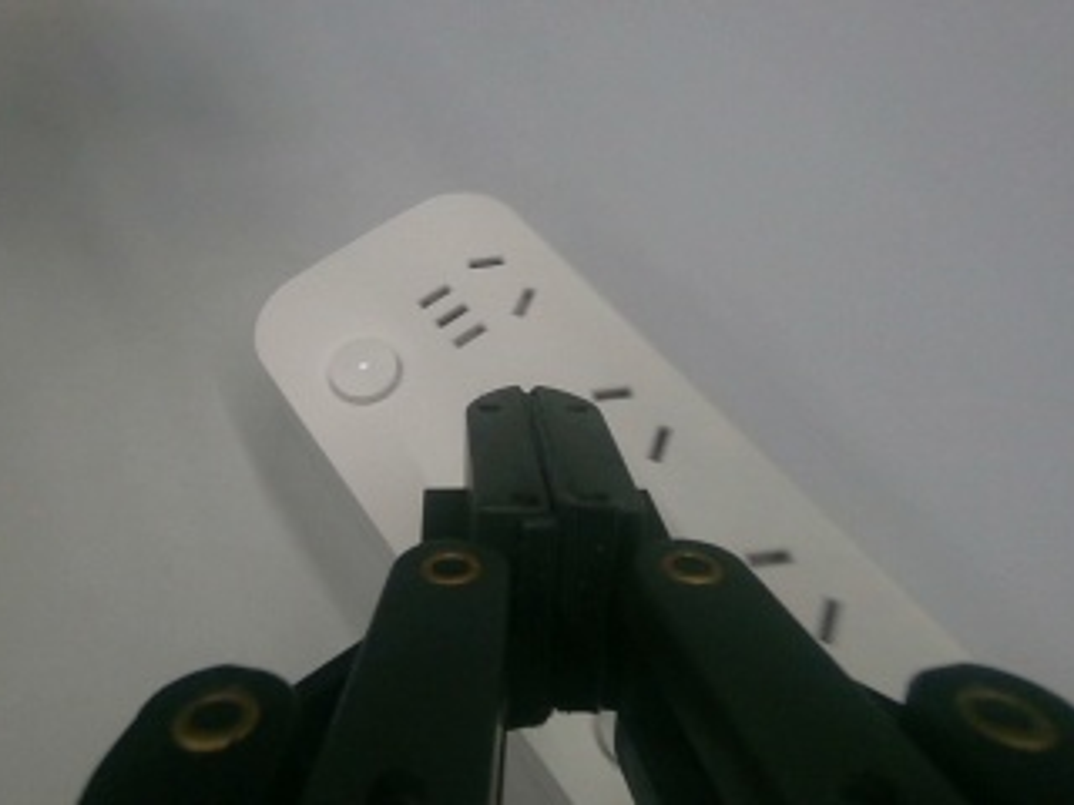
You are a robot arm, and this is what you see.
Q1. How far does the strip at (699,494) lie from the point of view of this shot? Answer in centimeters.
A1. 13.7 centimeters

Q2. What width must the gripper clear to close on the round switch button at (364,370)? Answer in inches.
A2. 0.6 inches

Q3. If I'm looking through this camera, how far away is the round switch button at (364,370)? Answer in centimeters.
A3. 15.2 centimeters

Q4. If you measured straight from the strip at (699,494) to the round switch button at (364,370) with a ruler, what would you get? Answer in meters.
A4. 0.071 meters

